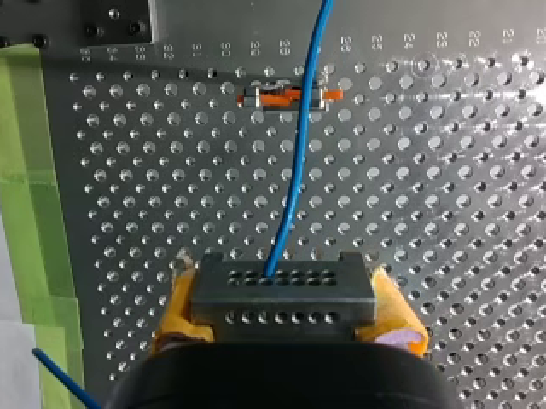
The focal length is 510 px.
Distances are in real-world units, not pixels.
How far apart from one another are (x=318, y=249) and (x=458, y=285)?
103mm

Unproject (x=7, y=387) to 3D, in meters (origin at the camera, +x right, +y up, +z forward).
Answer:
(-0.231, -0.160, 0.445)

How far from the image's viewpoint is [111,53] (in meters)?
0.359

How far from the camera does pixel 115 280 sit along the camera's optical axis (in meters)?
0.403

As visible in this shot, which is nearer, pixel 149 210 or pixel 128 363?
pixel 149 210

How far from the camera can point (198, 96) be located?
35.8 centimetres

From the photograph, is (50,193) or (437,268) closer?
(437,268)

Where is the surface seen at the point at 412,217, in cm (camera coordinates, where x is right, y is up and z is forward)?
(9.7, -0.9, 35.9)

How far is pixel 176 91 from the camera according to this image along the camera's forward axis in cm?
36.0

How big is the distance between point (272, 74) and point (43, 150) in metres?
0.180

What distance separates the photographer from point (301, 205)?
0.368 m

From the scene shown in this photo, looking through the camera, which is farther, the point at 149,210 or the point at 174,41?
the point at 149,210

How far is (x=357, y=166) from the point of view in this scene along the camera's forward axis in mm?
356

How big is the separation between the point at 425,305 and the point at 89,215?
0.854ft

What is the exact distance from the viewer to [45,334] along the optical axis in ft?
1.390

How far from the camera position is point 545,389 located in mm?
378

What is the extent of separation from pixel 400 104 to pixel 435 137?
1.27 inches

